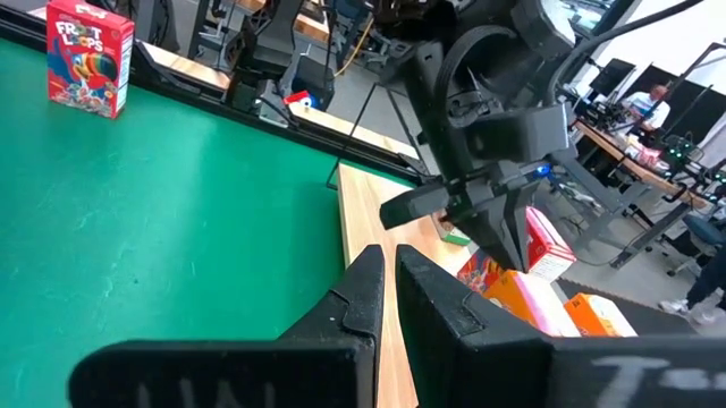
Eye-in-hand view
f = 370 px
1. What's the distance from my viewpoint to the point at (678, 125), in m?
About 3.220 metres
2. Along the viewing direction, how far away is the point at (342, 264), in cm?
About 45.7 centimetres
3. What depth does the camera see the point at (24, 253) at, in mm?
About 298 millimetres
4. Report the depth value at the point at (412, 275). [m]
About 0.084 metres
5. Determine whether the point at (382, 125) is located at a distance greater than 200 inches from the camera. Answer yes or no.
No
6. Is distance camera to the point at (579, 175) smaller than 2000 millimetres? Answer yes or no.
No
